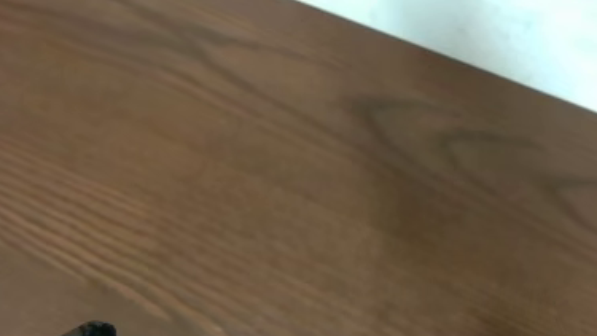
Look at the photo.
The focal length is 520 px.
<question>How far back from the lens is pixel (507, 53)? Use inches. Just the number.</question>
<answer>19.8</answer>
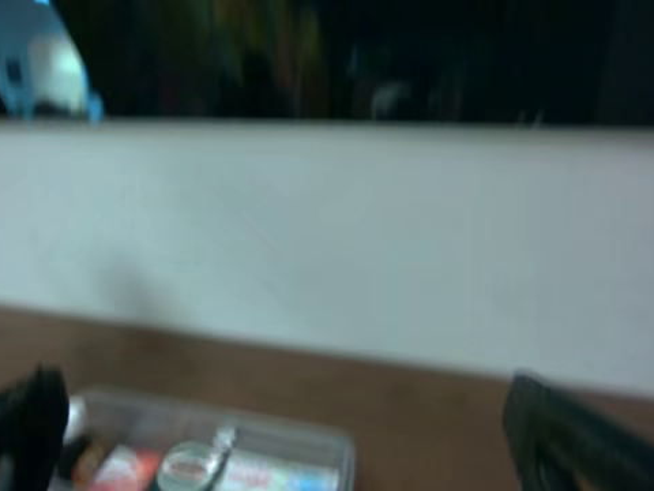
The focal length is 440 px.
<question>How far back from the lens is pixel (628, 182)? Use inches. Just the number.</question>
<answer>24.7</answer>
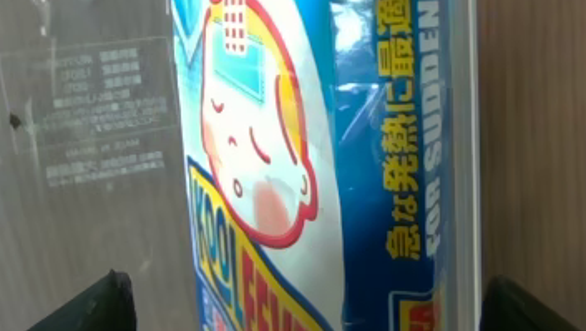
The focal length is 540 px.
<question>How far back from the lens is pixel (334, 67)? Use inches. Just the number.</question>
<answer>2.7</answer>
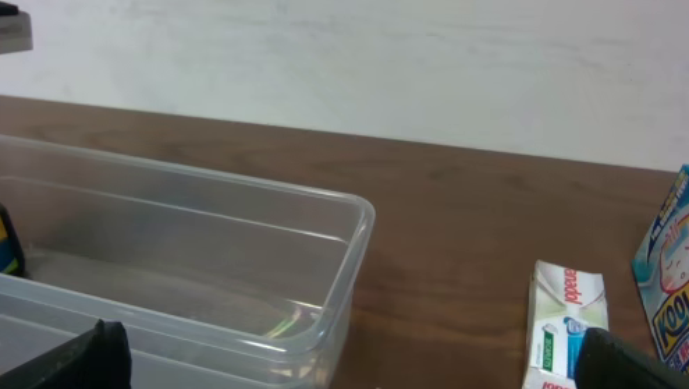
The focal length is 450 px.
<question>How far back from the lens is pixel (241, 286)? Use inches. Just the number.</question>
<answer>14.0</answer>
